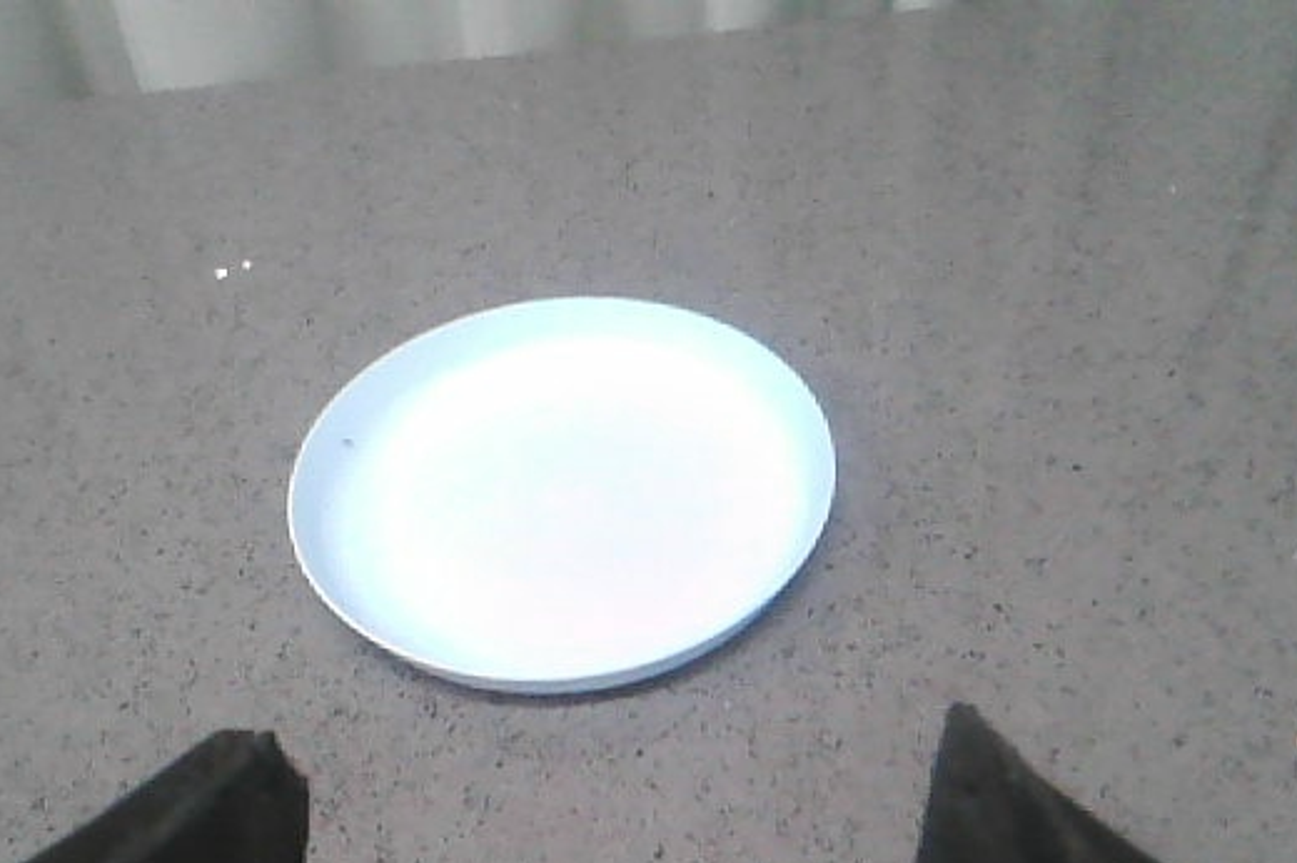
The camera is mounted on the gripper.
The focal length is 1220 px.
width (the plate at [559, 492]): 0.182 m
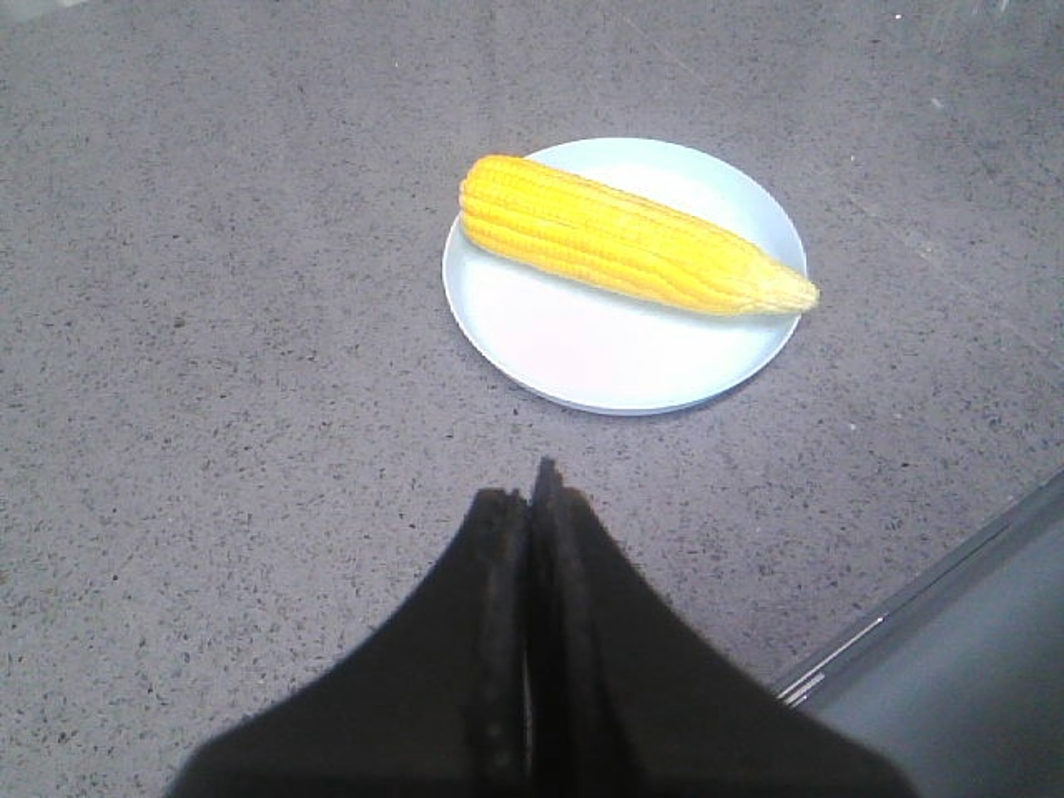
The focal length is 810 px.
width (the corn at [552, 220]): 0.046 m
